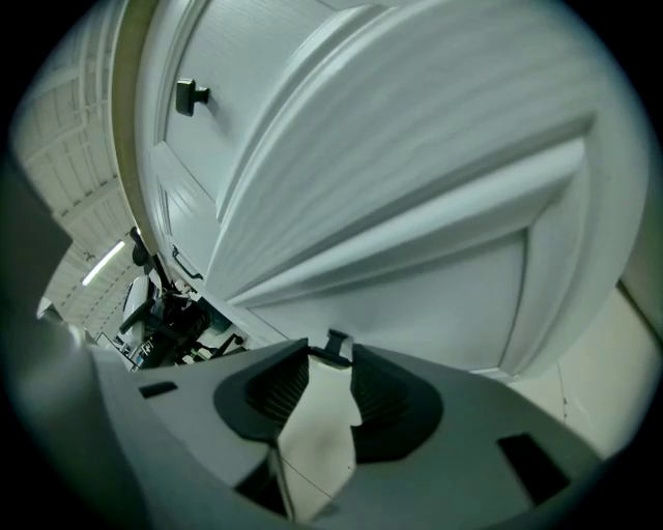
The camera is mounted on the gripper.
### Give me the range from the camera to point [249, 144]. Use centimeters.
~8.7 centimeters

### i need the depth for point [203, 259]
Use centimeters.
~26.8 centimeters

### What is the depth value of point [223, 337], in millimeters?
~1334 millimeters

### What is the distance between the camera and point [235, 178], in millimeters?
~111 millimeters

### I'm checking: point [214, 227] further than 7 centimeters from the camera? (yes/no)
Yes

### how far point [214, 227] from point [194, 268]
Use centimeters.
~29.2 centimeters

